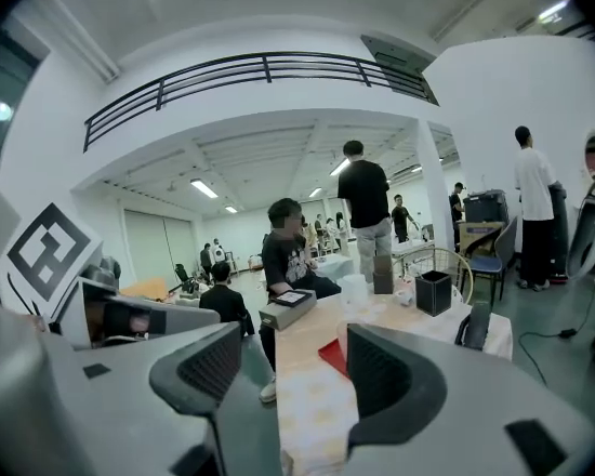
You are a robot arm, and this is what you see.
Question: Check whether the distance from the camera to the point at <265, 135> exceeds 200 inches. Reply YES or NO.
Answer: NO

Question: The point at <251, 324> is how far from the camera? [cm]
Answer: 174.2 centimeters or so.

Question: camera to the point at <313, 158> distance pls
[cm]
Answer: Somewhere near 335.9 centimeters.

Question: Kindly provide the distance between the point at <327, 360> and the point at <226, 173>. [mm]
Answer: Just about 3512 millimeters.

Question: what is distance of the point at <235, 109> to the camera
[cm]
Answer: I'd say 141.6 centimeters.

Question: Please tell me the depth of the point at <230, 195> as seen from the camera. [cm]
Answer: Looks like 420.6 centimeters.

